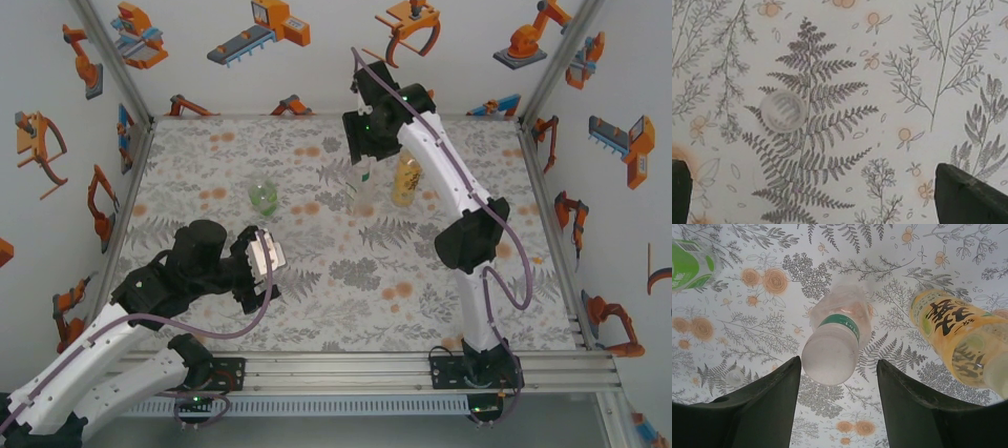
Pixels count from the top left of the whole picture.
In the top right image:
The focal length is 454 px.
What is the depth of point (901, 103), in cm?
33.0
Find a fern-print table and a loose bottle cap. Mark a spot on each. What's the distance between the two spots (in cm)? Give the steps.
Fern-print table: at (926, 9), depth ~ 33.1 cm
Loose bottle cap: at (784, 110), depth ~ 34.8 cm
Offset across the image ~ 12.8 cm
Depth offset = 34.8 - 33.1 = 1.7 cm
Distance = sqrt(offset across the image**2 + depth offset**2) = sqrt(12.8**2 + 1.7**2) = 12.9 cm
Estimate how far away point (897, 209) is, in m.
0.32
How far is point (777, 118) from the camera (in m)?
0.35
